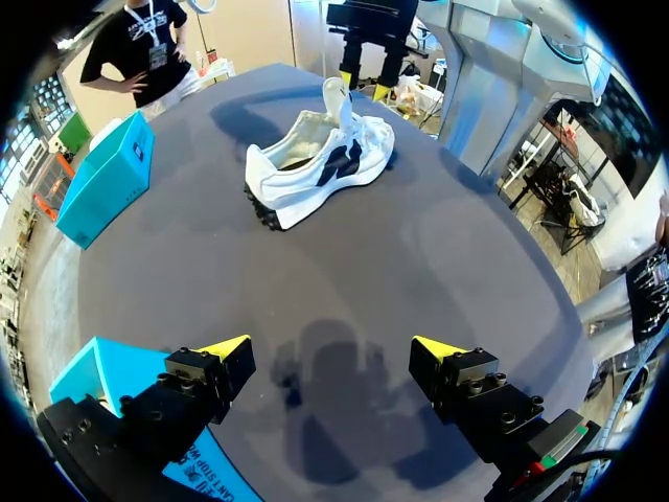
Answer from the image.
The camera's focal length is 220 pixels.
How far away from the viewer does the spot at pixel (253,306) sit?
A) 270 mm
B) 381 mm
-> A
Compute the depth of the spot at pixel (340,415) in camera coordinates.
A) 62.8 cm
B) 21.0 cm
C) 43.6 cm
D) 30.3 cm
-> B
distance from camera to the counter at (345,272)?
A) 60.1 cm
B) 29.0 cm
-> B
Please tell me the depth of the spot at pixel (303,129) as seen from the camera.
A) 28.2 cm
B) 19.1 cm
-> A
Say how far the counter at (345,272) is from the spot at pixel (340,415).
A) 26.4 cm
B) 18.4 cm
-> B
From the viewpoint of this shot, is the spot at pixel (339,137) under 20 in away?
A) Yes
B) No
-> A
